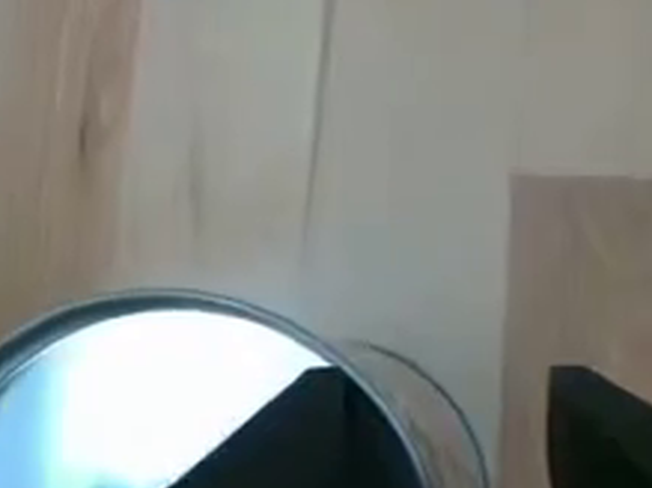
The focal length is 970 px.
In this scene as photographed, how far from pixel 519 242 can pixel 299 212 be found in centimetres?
4.8

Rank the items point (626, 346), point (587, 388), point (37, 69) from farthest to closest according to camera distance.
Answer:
point (37, 69)
point (626, 346)
point (587, 388)

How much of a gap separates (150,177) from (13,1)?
0.058 meters

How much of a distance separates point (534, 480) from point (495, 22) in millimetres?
98

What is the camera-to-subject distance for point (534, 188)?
0.668ft

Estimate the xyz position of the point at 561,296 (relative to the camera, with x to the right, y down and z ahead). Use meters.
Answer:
(0.049, 0.011, 0.199)

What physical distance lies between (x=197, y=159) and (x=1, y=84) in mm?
53

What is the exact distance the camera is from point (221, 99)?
0.220m

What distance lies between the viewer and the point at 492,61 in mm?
209

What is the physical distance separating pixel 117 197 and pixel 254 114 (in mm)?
37

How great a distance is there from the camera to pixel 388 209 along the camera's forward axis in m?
0.209

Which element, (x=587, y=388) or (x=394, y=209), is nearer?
(x=587, y=388)

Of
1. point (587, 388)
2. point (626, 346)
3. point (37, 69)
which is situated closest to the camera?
point (587, 388)

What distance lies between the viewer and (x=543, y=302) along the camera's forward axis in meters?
0.200

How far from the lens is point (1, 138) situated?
229 millimetres

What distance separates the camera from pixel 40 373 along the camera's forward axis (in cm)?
11.8

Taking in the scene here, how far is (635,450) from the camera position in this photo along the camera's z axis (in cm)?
8.2

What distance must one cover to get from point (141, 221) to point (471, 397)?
0.083 metres

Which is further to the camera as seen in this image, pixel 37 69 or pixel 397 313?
pixel 37 69

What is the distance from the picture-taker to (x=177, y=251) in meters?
0.217

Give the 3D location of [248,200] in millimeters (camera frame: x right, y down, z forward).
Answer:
(-17, -10, 215)

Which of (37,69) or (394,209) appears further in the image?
(37,69)

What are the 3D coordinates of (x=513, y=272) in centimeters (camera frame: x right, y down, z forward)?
(4.0, 0.6, 20.2)
